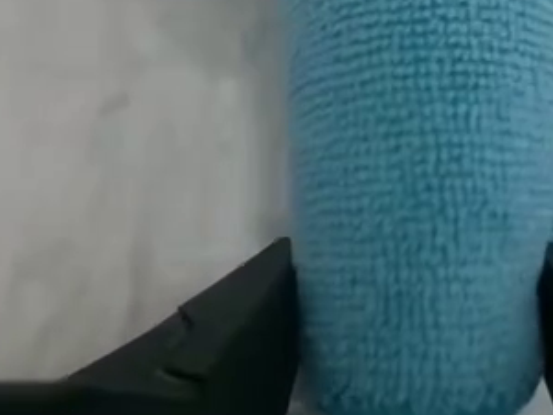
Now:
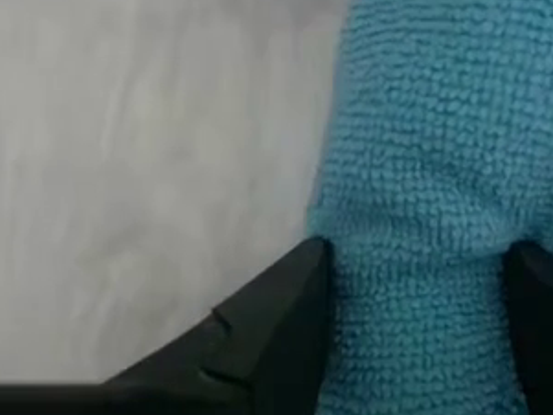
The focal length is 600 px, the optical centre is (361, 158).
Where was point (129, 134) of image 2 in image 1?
[77, 39]
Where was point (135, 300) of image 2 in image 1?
[94, 200]
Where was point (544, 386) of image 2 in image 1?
on the gripper
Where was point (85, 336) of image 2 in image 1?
[39, 241]
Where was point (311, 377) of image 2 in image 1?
on the gripper
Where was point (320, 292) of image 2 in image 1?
on the gripper
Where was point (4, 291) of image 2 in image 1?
out of view
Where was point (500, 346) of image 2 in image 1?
moved
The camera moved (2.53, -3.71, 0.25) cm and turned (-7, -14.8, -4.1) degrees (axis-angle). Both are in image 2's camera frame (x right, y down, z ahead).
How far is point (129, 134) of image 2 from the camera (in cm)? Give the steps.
Same point in image 1: (77, 39)
Lens distortion: small
Corrected for the turn = (77, 39) rotated by (7, 14.8, 4.1) degrees = (255, -41)
Parallax in y = -41 − 134 = -175 px
Pixels from centre = -41 − 158 = -199 px
Depth = (focal length × move down − pixels from centre × move ahead) / parallax = (600 × (-3.71) − (-199) × 0.25) / (-175) = (-2226 − (-49.75)) / (-175) = -2176.25 / (-175) = 12.4 cm
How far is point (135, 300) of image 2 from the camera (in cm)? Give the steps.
Same point in image 1: (94, 200)
Lens distortion: small
Corrected for the turn = (94, 200) rotated by (7, 14.8, 4.1) degrees = (264, 113)
Parallax in y = 113 − 300 = -187 px
Pixels from centre = 113 − 158 = -45 px
Depth = (focal length × move down − pixels from centre × move ahead) / parallax = (600 × (-3.71) − (-45) × 0.25) / (-187) = (-2226 − (-11.25)) / (-187) = -2214.75 / (-187) = 11.8 cm
